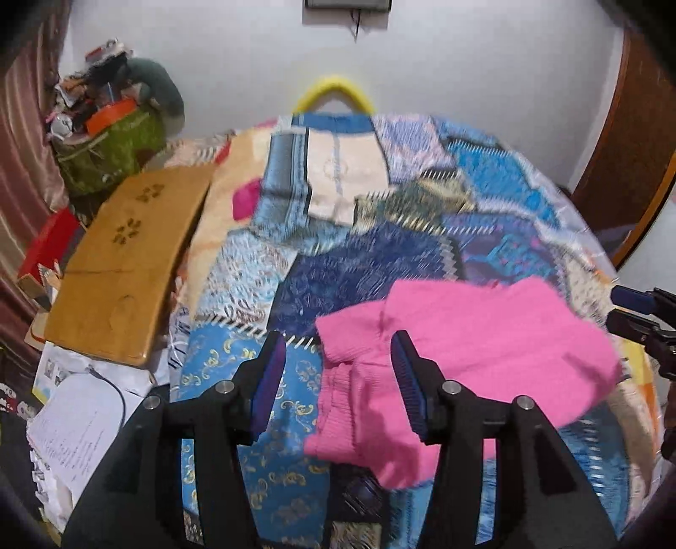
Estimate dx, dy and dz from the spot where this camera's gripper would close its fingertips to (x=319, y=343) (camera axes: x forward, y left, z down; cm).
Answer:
(13.1, 2.0, 3.8)

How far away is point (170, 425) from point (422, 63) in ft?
5.145

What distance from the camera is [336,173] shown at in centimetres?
50.8

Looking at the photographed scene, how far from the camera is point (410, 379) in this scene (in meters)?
0.085

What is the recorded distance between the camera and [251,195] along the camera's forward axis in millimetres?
429

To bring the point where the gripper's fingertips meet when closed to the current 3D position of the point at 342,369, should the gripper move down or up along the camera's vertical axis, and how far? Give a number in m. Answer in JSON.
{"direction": "down", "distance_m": 0.045}

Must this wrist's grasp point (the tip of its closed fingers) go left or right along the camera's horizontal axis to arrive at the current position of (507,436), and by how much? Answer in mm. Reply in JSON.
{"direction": "right", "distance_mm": 51}

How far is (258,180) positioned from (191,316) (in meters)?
0.280

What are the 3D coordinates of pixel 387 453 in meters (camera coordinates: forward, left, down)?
(0.144, -0.033, 0.124)

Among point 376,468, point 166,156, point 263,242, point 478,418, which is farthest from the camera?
point 166,156

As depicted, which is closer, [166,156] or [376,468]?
[376,468]

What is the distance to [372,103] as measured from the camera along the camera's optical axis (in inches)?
47.06

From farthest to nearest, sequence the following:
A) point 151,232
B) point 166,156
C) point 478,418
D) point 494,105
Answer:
point 494,105, point 166,156, point 151,232, point 478,418

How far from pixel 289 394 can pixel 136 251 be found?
40.4 cm

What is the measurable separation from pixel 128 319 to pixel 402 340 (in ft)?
1.350

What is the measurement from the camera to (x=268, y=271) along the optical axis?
0.998ft

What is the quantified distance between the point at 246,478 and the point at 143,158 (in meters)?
1.043

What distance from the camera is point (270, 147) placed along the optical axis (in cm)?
51.1

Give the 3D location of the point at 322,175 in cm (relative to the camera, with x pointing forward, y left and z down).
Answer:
(50.2, 3.3, -19.6)

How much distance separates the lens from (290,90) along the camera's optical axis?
1101 mm

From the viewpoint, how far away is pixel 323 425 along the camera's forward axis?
184 millimetres

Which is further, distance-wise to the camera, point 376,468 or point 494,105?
point 494,105

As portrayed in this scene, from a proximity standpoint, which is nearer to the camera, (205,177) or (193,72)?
(205,177)

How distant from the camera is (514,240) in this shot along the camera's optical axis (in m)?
0.306

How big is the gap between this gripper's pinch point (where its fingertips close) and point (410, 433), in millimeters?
94

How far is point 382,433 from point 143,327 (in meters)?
0.357

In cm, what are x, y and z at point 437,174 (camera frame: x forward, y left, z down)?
(47.9, -20.2, -20.0)
